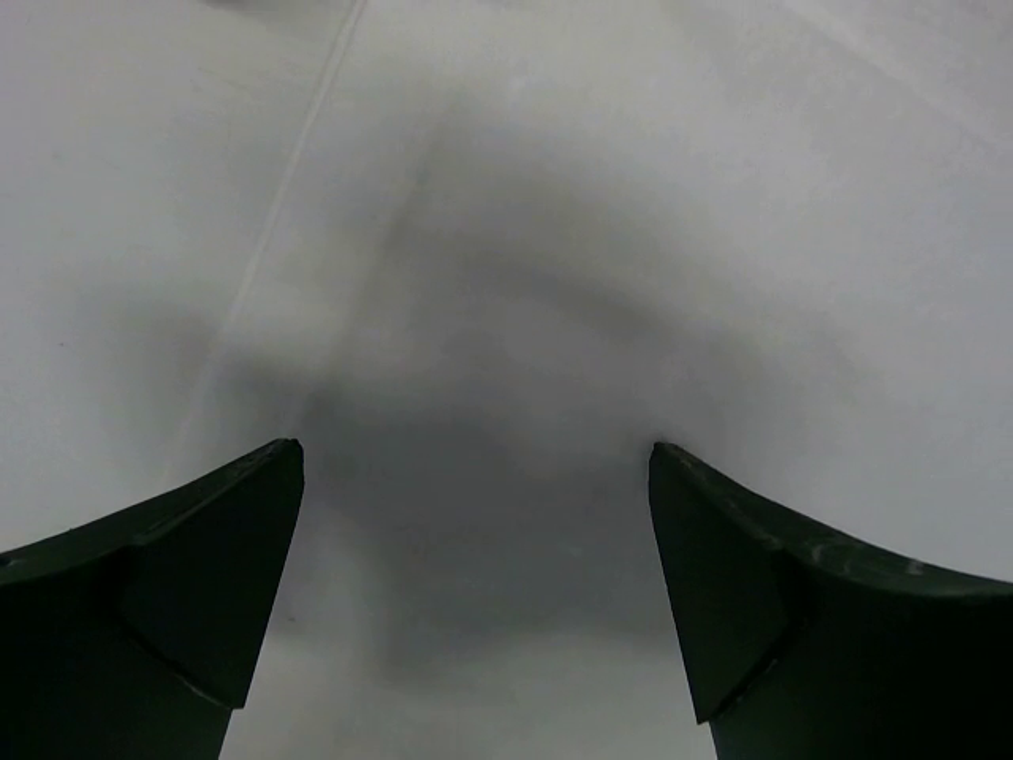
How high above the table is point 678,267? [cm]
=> Approximately 0.0cm
